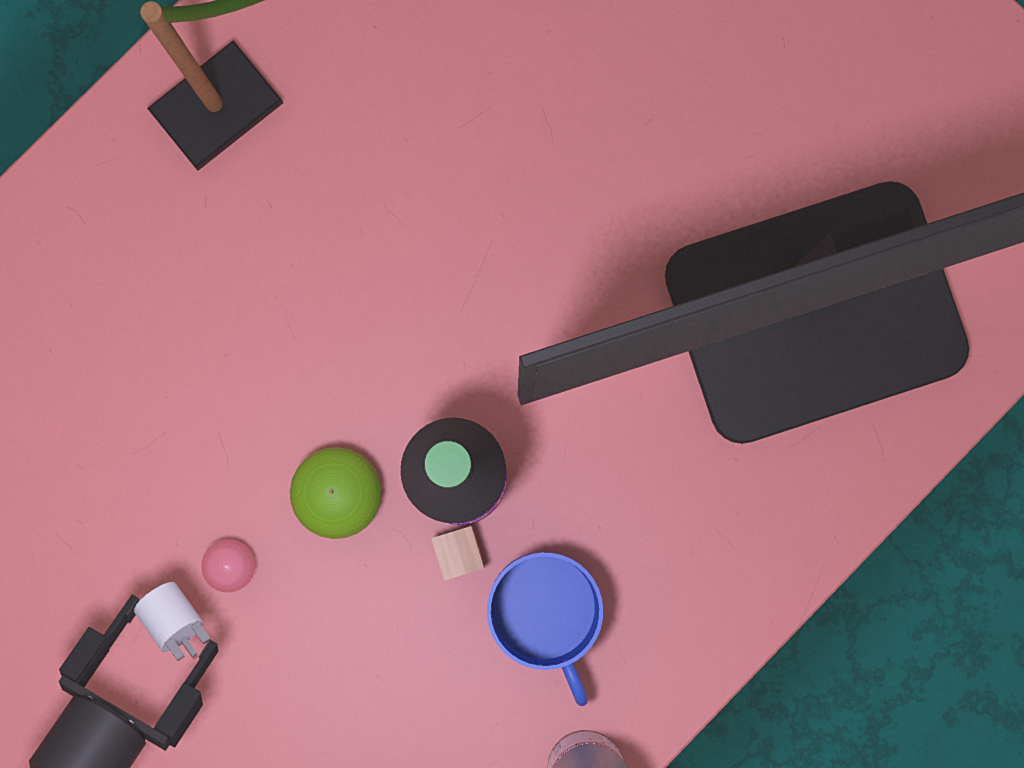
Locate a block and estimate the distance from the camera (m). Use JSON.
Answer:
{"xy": [458, 553], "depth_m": 1.459}

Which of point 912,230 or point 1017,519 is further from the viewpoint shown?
point 1017,519

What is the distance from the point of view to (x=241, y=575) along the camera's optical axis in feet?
4.82

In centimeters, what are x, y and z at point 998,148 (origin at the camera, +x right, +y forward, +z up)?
(40.4, 153.5, 19.5)

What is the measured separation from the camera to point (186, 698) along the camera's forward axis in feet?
4.33

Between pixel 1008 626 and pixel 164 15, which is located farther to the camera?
pixel 1008 626

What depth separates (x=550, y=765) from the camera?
1437mm

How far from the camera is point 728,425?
1.51 metres

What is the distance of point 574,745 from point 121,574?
398 millimetres

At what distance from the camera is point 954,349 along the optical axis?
151.2cm

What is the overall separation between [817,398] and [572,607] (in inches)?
10.32

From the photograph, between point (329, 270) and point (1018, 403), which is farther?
point (1018, 403)

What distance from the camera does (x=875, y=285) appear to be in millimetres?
1370

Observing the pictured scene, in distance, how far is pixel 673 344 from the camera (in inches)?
51.20

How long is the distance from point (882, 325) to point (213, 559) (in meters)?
0.57

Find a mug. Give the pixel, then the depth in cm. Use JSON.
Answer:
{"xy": [546, 614], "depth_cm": 150.0}

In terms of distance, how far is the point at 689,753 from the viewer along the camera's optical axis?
7.814ft

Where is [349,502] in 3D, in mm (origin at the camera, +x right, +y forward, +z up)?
(-127, 1446, -93)

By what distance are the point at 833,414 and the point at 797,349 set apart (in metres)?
0.06
